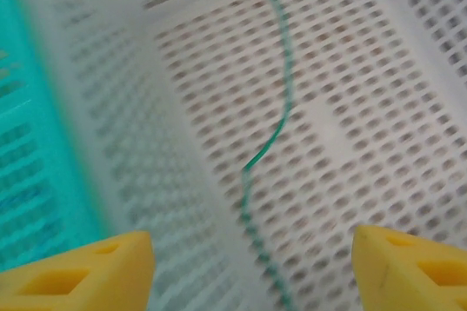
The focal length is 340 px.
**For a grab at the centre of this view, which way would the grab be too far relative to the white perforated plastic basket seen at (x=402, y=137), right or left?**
left

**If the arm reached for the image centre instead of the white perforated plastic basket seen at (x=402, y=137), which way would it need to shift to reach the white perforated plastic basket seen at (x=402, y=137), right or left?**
right

